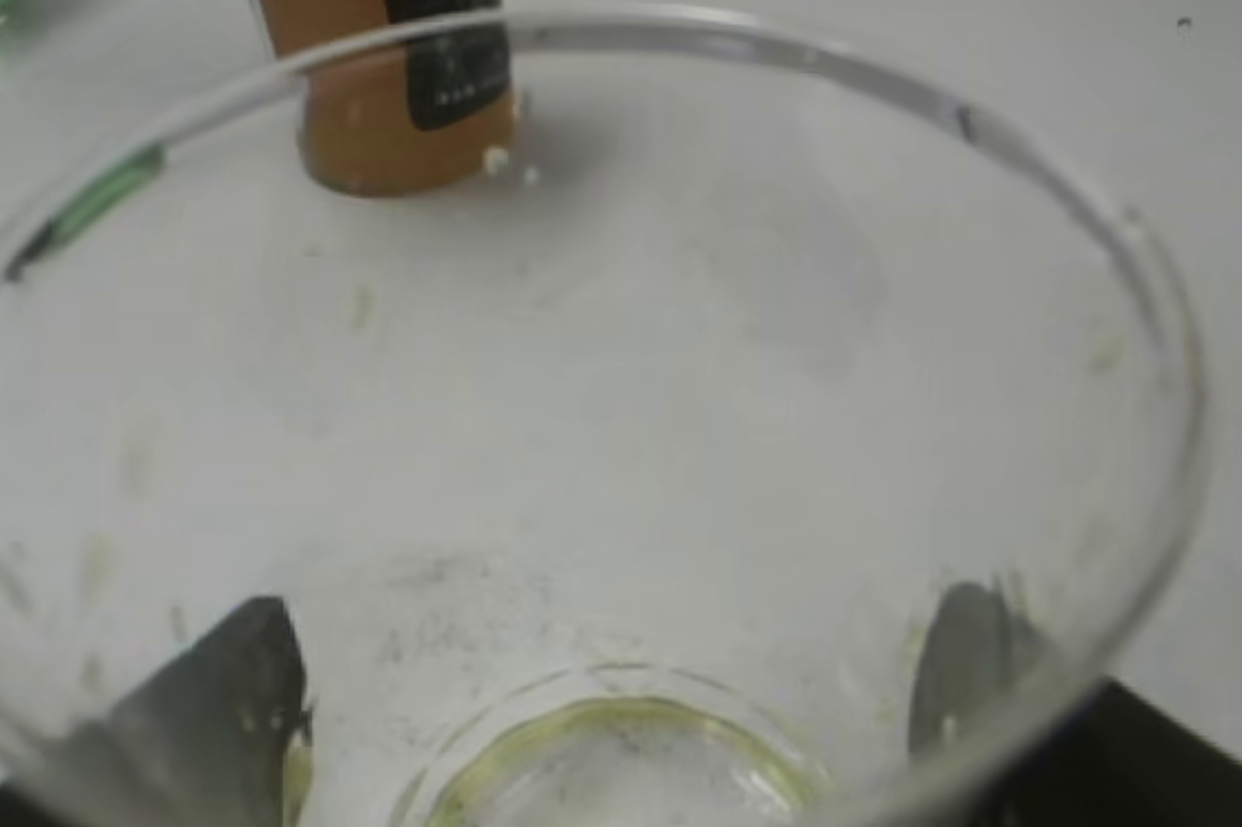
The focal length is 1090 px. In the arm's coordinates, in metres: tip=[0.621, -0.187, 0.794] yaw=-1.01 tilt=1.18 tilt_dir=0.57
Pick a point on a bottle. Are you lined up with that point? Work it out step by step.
Bottle: at (406, 119)
Going straight down, the gripper lands at: (615, 786)
Offset right in the picture ≈ -0.040 m
Offset up in the picture ≈ 0.137 m
Picture right, in the arm's axes = (cos(yaw), sin(yaw)) = (cos(-1.01), sin(-1.01)) = (0.532, -0.847)
Picture up, in the arm's axes = (-sin(yaw), cos(yaw)) = (0.847, 0.532)
Move = offset right * picture right + offset up * picture up = -0.040 * (0.532, -0.847) + 0.137 * (0.847, 0.532) = (0.095, 0.107) m
New position = tip + move = (0.621, -0.187) + (0.095, 0.107) = (0.716, -0.080) m
Distance to move = sqrt(0.095^2 + 0.107^2) = 0.143 m
Lined up (within 0.02 m)? 0.143 >= 0.02, so no
